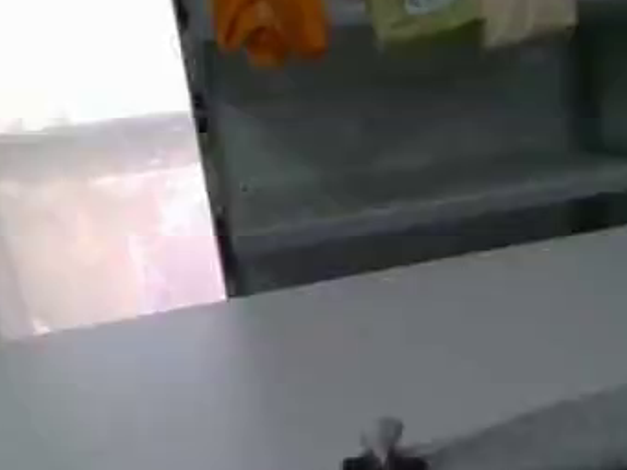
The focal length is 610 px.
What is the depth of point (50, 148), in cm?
152.4
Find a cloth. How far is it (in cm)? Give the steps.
Position in the image: (266, 2)
Edges: (214, 19), (325, 19)
Size in pixels = 325 - 214 = 111 px
True size ≈ 17.9 cm
Depth = focal length × true size / size in pixels = 610 × 17.9 / 111 = 98.4 cm
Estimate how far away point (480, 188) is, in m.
1.204
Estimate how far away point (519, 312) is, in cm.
46.4
